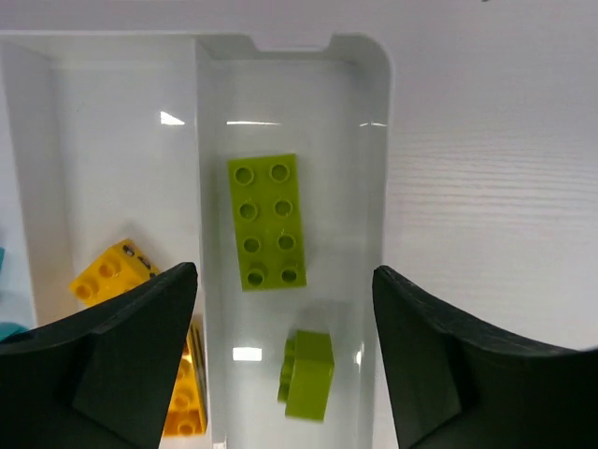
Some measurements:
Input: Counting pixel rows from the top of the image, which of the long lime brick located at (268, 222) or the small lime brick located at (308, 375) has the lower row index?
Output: the long lime brick
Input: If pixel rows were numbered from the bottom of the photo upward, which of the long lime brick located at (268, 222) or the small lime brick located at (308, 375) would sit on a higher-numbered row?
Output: the long lime brick
